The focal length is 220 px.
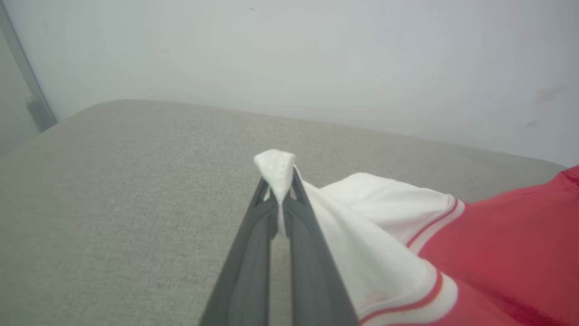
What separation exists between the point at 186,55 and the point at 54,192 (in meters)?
0.451

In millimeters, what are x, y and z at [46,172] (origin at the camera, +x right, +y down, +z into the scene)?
(-285, 21, 248)

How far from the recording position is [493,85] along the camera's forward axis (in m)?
0.579

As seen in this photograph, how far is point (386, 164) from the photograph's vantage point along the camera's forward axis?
34.4cm

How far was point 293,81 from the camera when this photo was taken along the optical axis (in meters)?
0.592

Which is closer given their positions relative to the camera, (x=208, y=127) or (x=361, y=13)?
(x=208, y=127)

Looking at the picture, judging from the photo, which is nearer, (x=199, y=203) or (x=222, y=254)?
(x=222, y=254)

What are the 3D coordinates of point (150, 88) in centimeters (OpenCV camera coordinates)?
(-39.1, -18.8, 62.1)

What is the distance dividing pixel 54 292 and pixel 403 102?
72.5 cm

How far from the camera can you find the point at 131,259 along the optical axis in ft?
0.597

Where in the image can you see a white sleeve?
[277, 169]

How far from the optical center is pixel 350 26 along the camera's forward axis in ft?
1.679

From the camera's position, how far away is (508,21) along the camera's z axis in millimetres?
488

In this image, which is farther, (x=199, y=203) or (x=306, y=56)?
(x=306, y=56)

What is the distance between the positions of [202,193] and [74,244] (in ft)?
0.382

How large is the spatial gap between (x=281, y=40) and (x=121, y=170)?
0.442 meters

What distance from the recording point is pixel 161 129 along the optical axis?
348 mm

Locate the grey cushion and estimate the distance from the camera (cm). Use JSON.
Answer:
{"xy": [113, 190], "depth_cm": 23.7}

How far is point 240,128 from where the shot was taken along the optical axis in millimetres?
382
